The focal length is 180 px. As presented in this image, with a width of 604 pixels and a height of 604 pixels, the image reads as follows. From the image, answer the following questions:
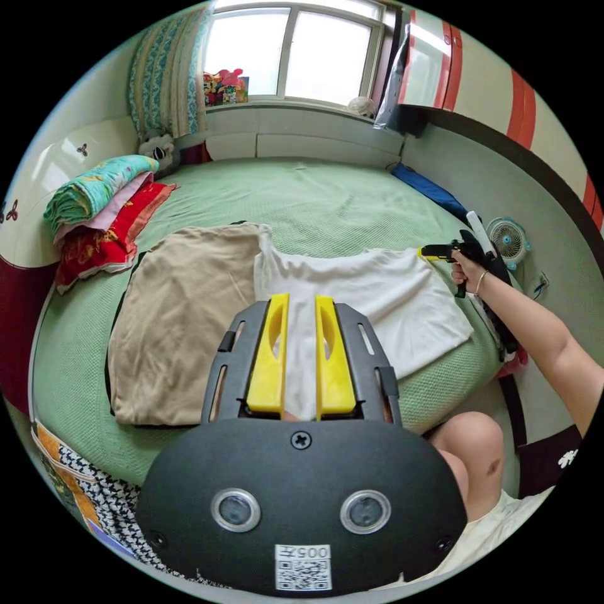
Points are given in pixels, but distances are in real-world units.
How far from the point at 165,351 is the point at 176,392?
57mm

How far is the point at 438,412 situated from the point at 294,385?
0.289 meters

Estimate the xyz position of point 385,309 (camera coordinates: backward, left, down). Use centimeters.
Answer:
(-34.5, -16.6, 0.7)

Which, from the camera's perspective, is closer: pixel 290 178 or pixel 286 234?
pixel 286 234

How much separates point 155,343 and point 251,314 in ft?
0.660

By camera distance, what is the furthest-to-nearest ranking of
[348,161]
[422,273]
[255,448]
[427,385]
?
1. [348,161]
2. [422,273]
3. [427,385]
4. [255,448]

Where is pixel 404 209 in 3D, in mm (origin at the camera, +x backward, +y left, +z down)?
(-684, -466, -457)

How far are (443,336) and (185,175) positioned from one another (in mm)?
1420

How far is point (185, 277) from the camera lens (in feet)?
0.767

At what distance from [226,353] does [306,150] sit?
1.576 meters

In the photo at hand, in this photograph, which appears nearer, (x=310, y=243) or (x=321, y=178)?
(x=310, y=243)

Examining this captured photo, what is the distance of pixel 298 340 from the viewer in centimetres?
28.5

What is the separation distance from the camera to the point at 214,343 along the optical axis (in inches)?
8.55

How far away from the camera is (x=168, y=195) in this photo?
1.891 ft

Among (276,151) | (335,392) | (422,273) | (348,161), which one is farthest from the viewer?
(348,161)

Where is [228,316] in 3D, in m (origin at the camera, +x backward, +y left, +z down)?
(-0.237, 0.109, 0.014)

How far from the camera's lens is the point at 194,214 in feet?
1.601

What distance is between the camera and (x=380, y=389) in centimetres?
6.8

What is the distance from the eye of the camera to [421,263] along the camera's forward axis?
0.431 m

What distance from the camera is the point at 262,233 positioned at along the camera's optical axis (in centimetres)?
30.3

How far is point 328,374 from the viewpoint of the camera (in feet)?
0.240

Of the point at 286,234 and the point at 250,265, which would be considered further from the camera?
the point at 286,234

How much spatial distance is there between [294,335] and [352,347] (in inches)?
8.23
